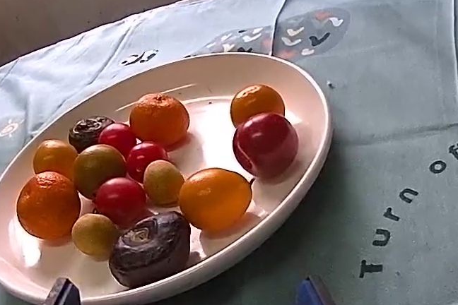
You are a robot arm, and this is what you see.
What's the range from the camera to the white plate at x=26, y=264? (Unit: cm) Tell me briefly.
Roughly 27.3 cm from the viewpoint.
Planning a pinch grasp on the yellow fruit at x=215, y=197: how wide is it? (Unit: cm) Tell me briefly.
3.9 cm or so.
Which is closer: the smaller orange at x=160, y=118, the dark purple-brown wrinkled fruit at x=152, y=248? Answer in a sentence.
That would be the dark purple-brown wrinkled fruit.
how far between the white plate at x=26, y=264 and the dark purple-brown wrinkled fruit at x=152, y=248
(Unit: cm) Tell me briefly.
Roughly 11.1 cm in a straight line.
